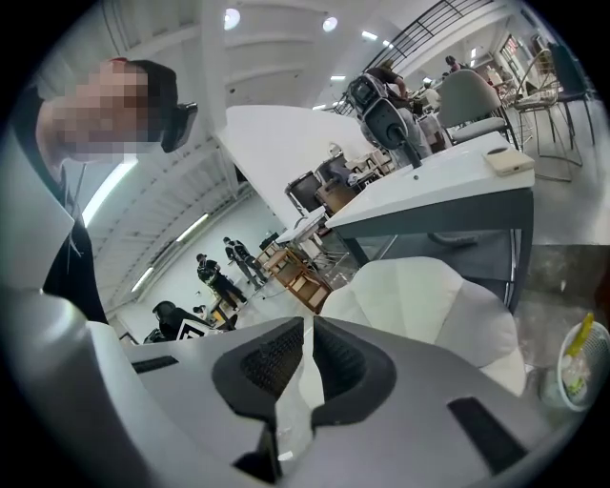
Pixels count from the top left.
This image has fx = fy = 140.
The point at (x=275, y=201) sits 2.2 meters from the camera.
Measured from the camera, the point at (x=316, y=188) is 2.3 meters away.
From where the picture was taken, the point at (x=276, y=124) is about 2.3 meters away.
The camera's distance to the point at (x=368, y=294) comes out to 0.6 meters.
For the point at (x=193, y=129) versus the point at (x=201, y=239), closer to the camera is the point at (x=193, y=129).
The point at (x=311, y=130) is at a depth of 2.7 meters.
